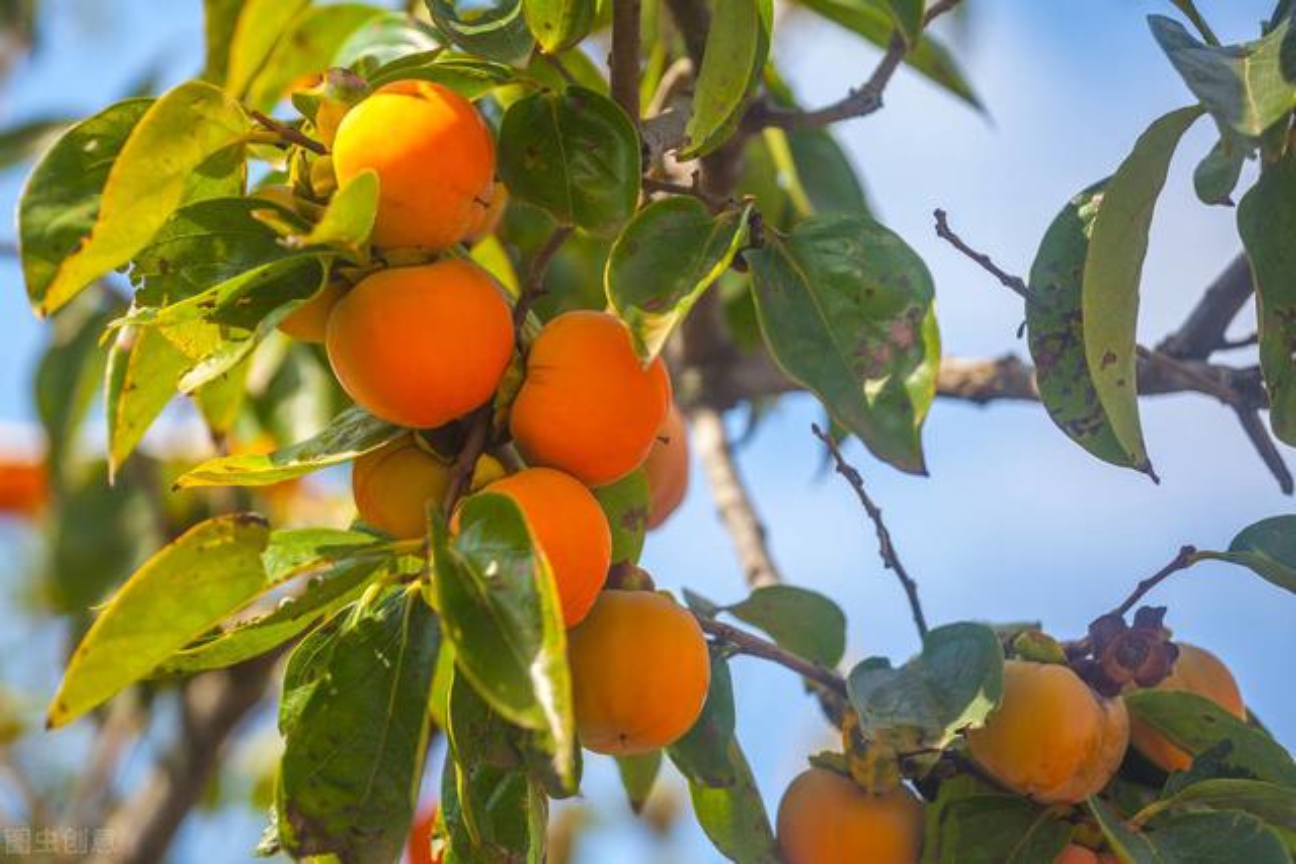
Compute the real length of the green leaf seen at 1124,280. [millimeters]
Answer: 116 millimeters
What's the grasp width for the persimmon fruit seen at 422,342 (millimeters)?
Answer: 59 millimeters
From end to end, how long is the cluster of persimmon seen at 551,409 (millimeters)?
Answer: 229 millimeters
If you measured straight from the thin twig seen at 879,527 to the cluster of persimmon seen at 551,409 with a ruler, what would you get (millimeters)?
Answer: 206 millimeters
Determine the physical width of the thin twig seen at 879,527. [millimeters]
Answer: 4 millimeters
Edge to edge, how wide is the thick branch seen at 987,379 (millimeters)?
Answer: 21 millimeters
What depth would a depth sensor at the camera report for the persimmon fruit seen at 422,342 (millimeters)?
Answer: 806 millimeters
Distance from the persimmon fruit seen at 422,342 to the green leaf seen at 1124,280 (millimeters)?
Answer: 240 millimeters
